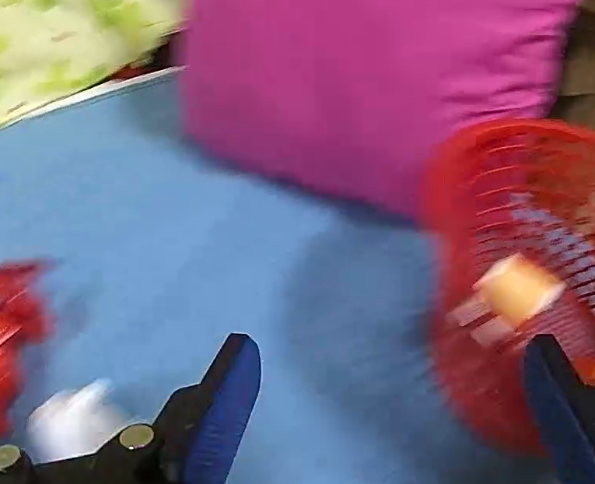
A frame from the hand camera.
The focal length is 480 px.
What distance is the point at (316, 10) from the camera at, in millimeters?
320

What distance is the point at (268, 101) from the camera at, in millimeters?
380

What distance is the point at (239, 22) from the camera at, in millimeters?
364

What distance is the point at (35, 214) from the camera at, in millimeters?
439

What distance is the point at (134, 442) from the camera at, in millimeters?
78

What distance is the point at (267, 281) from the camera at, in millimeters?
379

